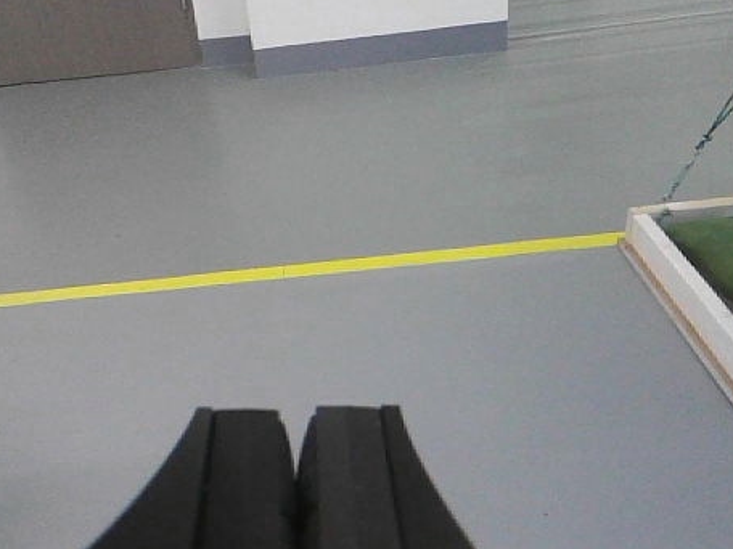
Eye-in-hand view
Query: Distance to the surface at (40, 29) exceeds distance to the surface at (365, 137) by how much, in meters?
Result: The additional distance from the camera to the surface at (40, 29), beyond the surface at (365, 137), is 0.66 m.
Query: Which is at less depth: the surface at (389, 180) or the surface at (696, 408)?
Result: Of the surface at (389, 180) and the surface at (696, 408), the camera is closer to the surface at (696, 408).
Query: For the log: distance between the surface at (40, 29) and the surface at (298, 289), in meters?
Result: The 3D distance between the surface at (40, 29) and the surface at (298, 289) comes to 2.03 m.
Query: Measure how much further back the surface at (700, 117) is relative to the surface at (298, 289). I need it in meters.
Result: The surface at (700, 117) is farther from the camera than the surface at (298, 289) by 0.59 m.
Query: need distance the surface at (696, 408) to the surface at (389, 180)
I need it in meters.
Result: In the real scene, the surface at (696, 408) and the surface at (389, 180) are separated by 1.05 m, point to point.
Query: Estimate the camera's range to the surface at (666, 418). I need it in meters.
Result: The surface at (666, 418) lies at roughly 1.35 m from the camera.
